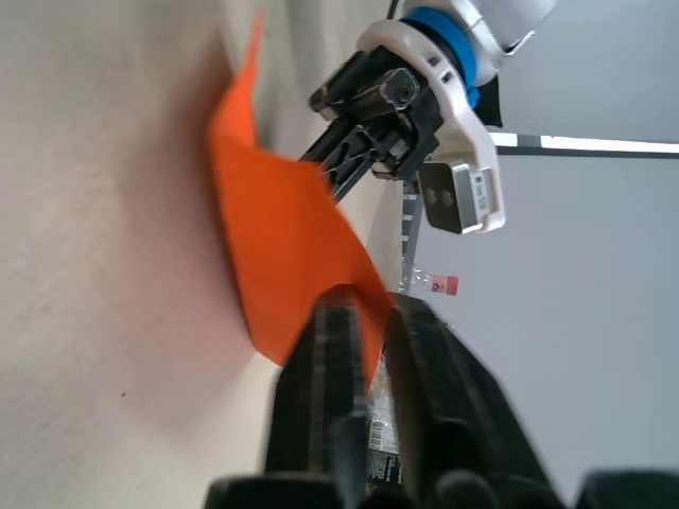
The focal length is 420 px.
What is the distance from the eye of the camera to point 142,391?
121 mm

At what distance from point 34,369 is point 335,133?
138 mm

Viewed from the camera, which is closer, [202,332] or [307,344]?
[307,344]

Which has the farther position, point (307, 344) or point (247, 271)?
point (247, 271)

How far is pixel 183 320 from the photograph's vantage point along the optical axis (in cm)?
13.7

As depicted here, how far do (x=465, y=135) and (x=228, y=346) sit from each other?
0.451 feet

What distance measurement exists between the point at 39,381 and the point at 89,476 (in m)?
0.03

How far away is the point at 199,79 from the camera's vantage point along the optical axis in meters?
0.14

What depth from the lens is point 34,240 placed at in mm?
83

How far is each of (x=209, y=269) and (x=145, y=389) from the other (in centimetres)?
4.4

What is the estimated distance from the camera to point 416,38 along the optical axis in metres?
0.18

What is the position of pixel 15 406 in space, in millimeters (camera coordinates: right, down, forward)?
(-67, 32, 84)

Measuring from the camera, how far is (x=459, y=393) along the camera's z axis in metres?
0.06

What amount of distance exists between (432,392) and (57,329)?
0.08 meters

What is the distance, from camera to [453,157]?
0.648 ft

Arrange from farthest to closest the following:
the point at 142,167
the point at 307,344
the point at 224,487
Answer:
1. the point at 142,167
2. the point at 307,344
3. the point at 224,487

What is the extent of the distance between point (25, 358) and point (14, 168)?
3.9cm

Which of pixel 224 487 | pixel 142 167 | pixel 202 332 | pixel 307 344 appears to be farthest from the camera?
pixel 202 332

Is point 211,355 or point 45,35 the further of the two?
point 211,355

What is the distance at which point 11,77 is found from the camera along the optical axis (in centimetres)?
7.7

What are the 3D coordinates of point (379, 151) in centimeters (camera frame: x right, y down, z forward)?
(1.8, -4.5, 18.9)

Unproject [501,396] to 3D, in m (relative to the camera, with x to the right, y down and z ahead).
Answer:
(0.025, 0.023, 0.065)

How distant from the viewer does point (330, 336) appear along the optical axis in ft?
0.24
